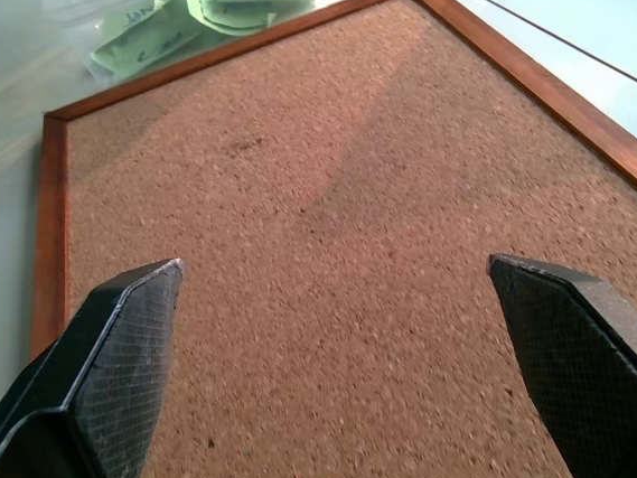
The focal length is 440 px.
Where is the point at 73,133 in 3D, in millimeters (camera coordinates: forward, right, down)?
(295, -169, -73)

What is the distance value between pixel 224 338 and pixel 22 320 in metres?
0.108

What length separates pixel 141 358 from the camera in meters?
0.077

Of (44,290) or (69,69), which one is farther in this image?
(69,69)

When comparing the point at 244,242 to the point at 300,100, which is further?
the point at 300,100

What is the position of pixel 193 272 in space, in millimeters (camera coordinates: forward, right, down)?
(211, -61, 16)

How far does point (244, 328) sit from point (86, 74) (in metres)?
0.272

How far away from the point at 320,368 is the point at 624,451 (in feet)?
0.395

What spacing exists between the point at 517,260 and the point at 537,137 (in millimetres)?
157

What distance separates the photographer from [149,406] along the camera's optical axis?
3.05 inches

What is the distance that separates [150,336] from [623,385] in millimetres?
77

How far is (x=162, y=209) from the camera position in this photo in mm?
239

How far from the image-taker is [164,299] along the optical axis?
0.090 metres

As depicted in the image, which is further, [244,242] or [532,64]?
[532,64]

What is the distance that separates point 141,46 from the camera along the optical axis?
1.107ft

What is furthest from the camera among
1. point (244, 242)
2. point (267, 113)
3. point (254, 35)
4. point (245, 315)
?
point (254, 35)

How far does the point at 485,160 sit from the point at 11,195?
28.2 cm

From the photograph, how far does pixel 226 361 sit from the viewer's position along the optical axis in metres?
0.182

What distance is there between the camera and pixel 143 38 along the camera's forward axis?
336 mm

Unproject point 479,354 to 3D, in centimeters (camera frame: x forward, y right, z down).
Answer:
(16.7, 6.1, 4.4)

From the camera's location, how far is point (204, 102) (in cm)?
29.0

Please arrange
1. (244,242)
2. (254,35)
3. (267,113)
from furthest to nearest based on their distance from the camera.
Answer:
1. (254,35)
2. (267,113)
3. (244,242)

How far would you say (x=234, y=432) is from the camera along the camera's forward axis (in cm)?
16.5
